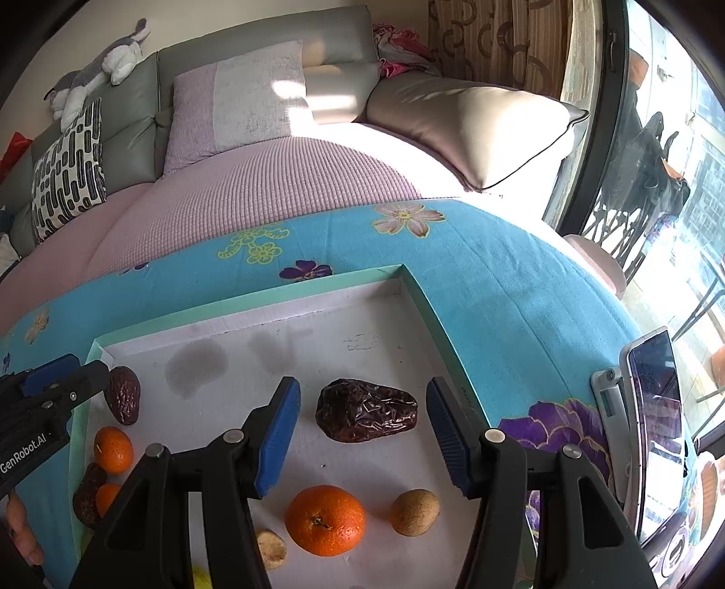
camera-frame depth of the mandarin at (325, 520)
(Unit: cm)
9.8 cm
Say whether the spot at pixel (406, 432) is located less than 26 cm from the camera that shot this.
yes
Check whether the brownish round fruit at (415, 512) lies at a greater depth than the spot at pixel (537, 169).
no
